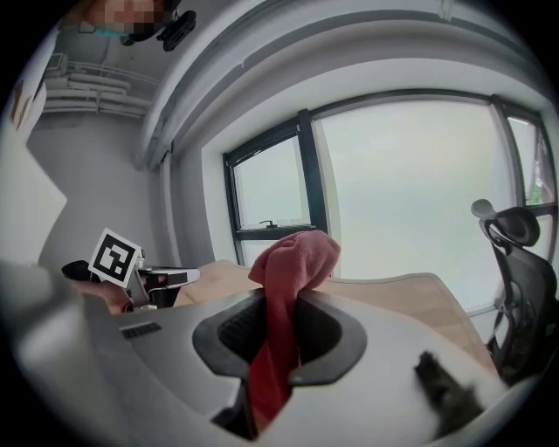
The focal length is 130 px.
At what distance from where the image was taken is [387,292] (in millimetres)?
354

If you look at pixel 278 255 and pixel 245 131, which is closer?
pixel 278 255

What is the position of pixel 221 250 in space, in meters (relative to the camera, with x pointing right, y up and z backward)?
(-0.594, -0.272, -1.201)

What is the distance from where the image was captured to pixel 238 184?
133.3cm

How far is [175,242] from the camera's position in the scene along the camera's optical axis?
130.8 cm

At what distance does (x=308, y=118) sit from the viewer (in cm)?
78.7

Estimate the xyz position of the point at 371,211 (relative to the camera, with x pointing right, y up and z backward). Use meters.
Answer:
(0.580, 0.069, -0.762)

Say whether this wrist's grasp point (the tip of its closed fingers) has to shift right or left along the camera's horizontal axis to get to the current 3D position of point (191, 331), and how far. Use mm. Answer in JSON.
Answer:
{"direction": "left", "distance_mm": 32}

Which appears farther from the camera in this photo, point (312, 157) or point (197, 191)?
point (197, 191)

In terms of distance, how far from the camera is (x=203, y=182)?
109.2 cm

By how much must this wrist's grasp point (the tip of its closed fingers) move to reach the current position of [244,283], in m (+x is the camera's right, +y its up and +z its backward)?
(-0.182, -0.256, -0.512)

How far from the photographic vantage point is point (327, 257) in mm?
104

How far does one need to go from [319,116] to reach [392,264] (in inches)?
46.11

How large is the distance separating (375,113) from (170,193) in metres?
2.13

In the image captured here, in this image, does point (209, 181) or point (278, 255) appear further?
point (209, 181)

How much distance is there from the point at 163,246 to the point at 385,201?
2.32 metres

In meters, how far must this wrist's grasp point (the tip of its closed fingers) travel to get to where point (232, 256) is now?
1.34

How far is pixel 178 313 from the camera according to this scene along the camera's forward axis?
0.05m

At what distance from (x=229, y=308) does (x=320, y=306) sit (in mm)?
54

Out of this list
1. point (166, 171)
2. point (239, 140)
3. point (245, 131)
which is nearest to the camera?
point (245, 131)

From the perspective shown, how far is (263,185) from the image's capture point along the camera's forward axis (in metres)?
1.18

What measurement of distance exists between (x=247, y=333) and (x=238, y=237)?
1.37 m

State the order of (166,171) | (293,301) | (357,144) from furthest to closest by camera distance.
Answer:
1. (166,171)
2. (357,144)
3. (293,301)

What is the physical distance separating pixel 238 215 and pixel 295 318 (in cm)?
136.1

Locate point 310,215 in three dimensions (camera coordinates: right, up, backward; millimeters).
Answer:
(191, 48, -886)

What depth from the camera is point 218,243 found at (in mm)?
1186

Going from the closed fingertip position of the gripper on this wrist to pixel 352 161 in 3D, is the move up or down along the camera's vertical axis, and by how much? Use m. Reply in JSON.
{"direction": "up", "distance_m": 0.467}
